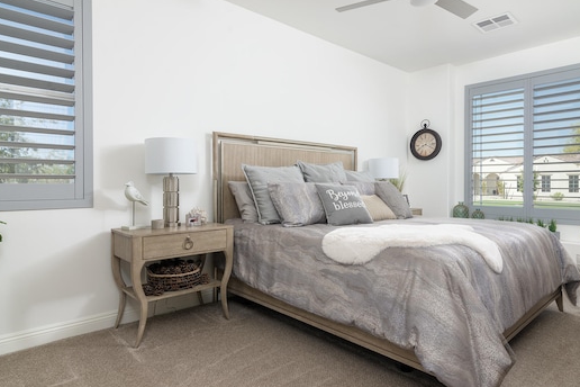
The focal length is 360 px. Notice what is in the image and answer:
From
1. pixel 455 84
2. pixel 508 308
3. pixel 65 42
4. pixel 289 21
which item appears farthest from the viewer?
pixel 455 84

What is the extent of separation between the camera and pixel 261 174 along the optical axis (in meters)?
2.89

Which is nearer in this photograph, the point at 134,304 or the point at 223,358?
the point at 223,358

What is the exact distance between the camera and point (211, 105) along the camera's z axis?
3.07 meters

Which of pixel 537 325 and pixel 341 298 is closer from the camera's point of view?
pixel 341 298

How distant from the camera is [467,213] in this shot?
4.58m

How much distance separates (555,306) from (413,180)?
2555mm

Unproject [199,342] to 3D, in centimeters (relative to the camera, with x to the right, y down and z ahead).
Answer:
(-56, 92, 227)

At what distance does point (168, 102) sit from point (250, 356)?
1938mm

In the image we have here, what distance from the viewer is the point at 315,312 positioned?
2091mm

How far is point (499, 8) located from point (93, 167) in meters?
3.69

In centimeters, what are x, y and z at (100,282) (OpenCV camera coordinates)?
(-131, 62, 253)

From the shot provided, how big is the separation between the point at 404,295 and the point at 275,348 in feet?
3.04

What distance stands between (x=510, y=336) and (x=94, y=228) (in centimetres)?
266

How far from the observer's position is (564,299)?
3058 mm

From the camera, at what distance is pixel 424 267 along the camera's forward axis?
1615 millimetres

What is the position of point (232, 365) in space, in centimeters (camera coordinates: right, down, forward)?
(-31, 93, 198)

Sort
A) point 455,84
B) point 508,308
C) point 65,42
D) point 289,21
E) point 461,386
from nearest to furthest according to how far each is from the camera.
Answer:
1. point 461,386
2. point 508,308
3. point 65,42
4. point 289,21
5. point 455,84

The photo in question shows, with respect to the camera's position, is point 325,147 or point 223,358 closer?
point 223,358

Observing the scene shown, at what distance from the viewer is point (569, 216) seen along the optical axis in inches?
155

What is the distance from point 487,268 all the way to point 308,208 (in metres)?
1.28

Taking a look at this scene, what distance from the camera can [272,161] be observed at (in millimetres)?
3450

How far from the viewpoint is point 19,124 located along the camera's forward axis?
7.33ft
